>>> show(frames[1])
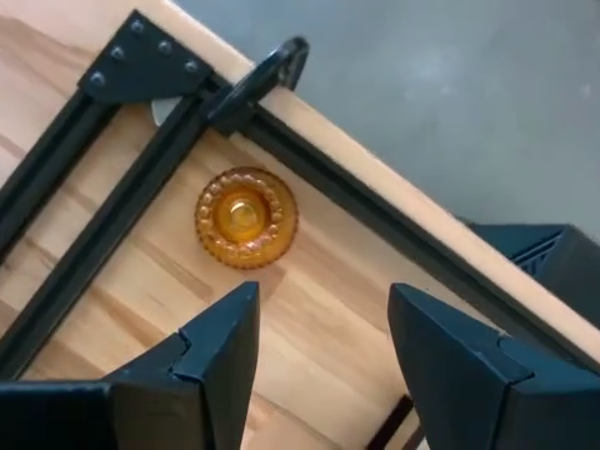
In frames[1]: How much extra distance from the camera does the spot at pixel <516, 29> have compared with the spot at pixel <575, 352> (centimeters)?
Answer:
90.6
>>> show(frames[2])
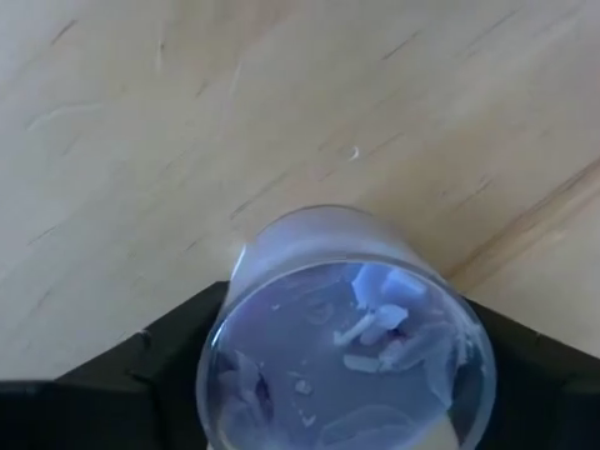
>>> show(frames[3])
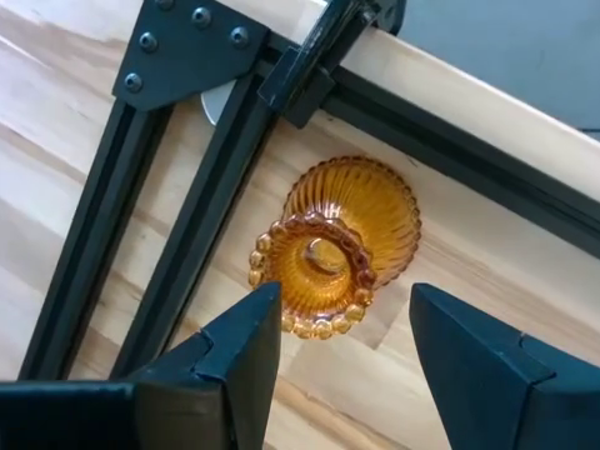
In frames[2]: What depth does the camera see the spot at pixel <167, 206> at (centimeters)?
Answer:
10.2
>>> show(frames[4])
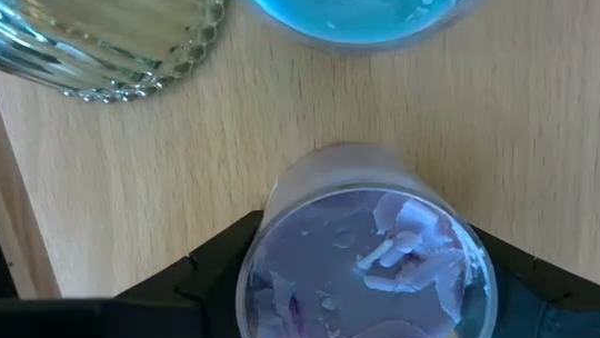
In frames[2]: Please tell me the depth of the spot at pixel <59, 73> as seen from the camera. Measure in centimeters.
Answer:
9.3
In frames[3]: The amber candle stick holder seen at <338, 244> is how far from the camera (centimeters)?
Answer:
12.1
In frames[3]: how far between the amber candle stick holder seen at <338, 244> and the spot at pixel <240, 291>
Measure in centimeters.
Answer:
11.9
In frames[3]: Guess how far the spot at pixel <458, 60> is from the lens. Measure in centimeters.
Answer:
91.5
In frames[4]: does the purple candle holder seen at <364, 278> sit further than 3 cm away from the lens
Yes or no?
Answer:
yes
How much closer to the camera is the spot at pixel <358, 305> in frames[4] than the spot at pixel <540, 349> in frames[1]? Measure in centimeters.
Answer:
21.2
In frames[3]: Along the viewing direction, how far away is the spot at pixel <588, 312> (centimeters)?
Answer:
18.3
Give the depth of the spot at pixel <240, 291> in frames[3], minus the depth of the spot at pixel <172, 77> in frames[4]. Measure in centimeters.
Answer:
12.9
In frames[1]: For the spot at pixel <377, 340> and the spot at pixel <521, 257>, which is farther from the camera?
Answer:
spot at pixel <521, 257>
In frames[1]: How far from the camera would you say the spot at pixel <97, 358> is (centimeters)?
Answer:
26.6
